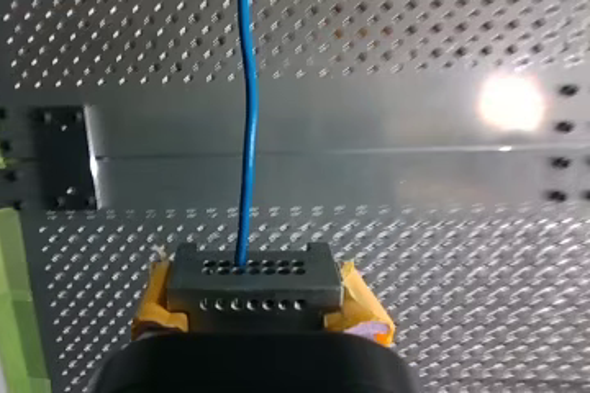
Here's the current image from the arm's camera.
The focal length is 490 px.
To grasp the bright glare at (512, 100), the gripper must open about 51 millimetres.
